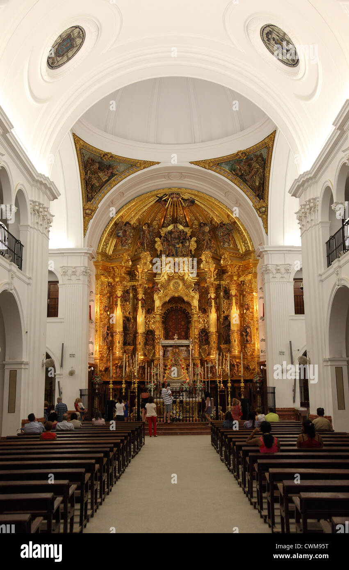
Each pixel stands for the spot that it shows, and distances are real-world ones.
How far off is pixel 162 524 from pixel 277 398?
15.0 m

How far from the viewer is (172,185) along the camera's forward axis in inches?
954

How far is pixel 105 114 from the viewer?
2139cm

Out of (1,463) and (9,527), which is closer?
(9,527)

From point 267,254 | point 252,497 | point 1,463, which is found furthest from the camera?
point 267,254

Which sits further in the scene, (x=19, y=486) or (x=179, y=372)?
(x=179, y=372)

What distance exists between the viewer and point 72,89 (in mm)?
15250

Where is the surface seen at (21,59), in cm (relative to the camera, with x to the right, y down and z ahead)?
(-370, -544, 1233)

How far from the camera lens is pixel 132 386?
24266mm

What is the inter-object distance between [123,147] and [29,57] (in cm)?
947

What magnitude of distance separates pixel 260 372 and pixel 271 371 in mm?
2036

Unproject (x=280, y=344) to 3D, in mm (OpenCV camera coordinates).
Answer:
(4359, 2432, 21000)

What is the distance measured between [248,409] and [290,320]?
4.16 metres

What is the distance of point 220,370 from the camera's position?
2433cm

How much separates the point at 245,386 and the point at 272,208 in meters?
8.24

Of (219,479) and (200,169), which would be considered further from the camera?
(200,169)

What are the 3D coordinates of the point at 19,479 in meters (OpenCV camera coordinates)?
(-1.67, 2.11, 5.54)

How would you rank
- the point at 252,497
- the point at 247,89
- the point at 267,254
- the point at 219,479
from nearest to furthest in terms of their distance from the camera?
the point at 252,497 → the point at 219,479 → the point at 247,89 → the point at 267,254

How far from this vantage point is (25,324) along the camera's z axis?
1373cm

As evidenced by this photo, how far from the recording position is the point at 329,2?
11102mm

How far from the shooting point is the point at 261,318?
76.6ft

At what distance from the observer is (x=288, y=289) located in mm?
21766

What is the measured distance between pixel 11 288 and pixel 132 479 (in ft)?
18.4
